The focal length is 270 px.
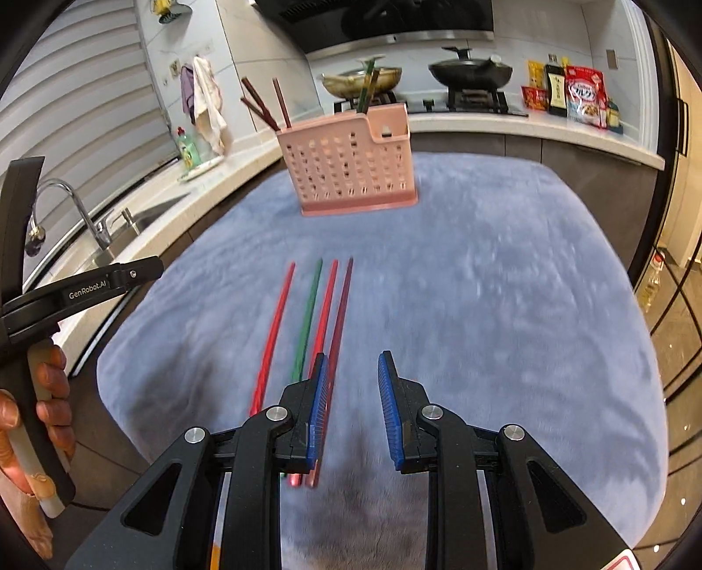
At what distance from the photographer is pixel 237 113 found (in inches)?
30.04

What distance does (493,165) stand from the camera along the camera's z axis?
1.495 ft

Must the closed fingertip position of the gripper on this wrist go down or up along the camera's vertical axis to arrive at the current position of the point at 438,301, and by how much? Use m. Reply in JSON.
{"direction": "up", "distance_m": 0.030}

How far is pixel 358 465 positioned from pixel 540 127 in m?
0.861

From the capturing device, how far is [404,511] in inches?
4.99

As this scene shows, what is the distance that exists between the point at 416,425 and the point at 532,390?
0.481 ft

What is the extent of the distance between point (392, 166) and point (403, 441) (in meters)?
0.351

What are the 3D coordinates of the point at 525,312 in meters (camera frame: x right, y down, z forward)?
(0.156, 0.016, 0.210)

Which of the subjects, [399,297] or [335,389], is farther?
[399,297]

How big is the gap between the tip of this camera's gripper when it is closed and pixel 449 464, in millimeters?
78

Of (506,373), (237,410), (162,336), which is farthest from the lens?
(162,336)

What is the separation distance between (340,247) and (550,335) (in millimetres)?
255

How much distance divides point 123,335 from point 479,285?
48.7cm

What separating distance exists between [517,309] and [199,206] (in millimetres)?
610

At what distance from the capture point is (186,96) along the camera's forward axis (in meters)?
0.678

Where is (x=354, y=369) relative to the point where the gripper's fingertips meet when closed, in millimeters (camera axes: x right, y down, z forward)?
(0, 23, 83)

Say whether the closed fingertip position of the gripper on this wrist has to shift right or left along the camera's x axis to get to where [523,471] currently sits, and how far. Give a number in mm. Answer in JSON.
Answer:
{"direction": "right", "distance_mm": 43}

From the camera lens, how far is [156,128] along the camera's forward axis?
31.02 inches

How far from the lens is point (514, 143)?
595 mm

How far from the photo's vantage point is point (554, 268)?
0.771ft

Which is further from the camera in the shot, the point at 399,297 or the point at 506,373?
the point at 399,297

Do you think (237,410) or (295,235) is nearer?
(237,410)

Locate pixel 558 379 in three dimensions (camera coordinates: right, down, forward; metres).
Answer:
(0.160, 0.066, 0.159)

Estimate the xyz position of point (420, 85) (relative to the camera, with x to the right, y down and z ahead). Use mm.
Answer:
(320, -985, 974)

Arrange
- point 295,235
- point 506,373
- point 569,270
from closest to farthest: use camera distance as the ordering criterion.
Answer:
point 506,373, point 569,270, point 295,235

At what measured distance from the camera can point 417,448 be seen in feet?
0.218

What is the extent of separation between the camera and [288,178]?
601mm
